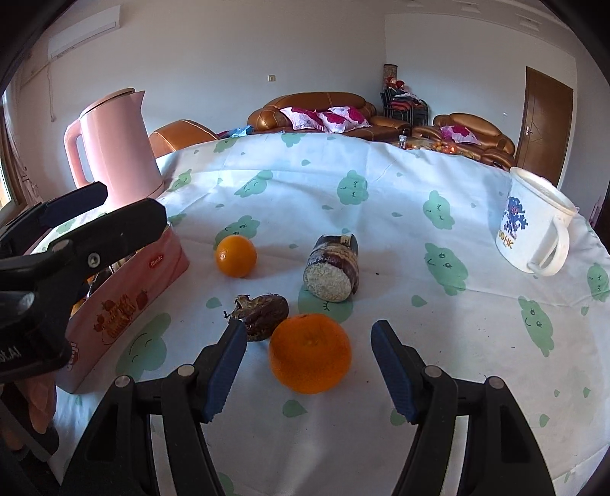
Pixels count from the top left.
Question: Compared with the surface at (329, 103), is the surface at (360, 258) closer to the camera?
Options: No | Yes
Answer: Yes

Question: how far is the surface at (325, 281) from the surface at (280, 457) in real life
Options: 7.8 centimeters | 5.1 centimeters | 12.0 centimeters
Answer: 12.0 centimeters

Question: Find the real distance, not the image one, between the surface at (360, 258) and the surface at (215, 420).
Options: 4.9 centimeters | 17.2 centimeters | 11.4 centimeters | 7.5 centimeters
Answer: 17.2 centimeters

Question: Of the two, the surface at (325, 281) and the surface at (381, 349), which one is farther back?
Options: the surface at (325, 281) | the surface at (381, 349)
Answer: the surface at (325, 281)

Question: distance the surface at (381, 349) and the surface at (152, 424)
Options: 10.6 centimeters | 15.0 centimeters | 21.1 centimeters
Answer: 15.0 centimeters

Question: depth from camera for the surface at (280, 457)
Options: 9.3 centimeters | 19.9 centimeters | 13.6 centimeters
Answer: 9.3 centimeters

